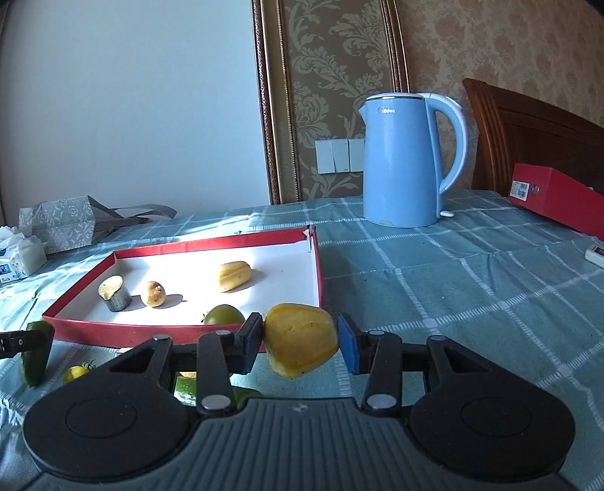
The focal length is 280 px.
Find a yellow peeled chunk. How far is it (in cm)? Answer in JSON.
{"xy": [301, 334], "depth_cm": 12.0}
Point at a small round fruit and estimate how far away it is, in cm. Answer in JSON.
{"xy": [154, 294], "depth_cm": 27.8}
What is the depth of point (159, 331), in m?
0.21
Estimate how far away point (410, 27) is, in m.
0.62
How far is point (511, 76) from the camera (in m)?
0.68
